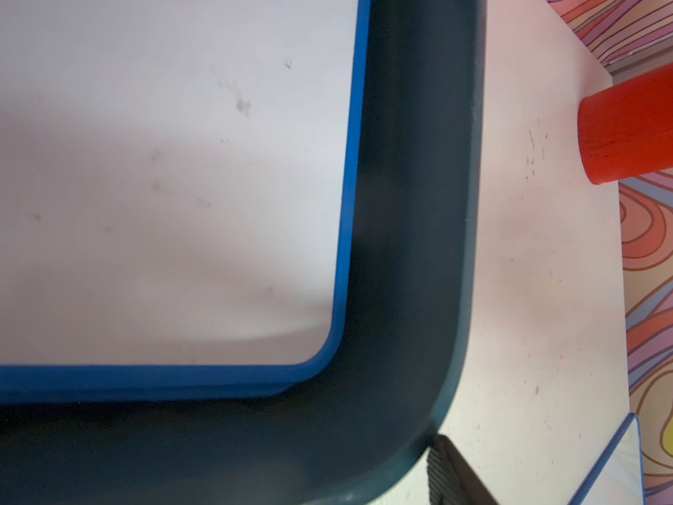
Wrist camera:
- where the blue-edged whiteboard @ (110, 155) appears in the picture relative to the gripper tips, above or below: above
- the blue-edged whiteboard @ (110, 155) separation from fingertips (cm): 11.2
